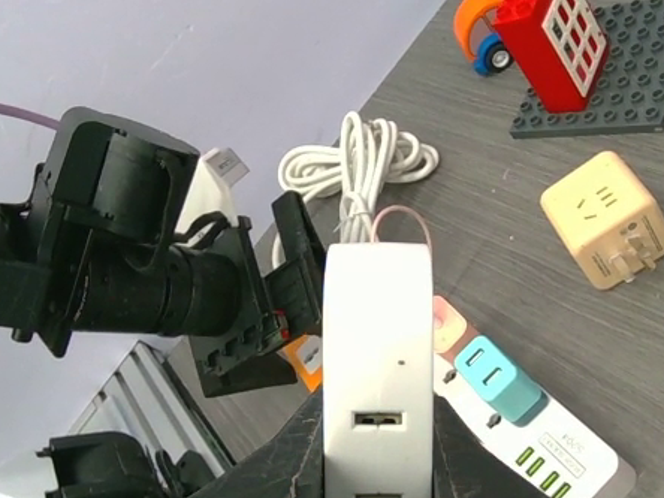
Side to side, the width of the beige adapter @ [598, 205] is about 6cm.
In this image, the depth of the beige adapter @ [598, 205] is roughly 39cm.
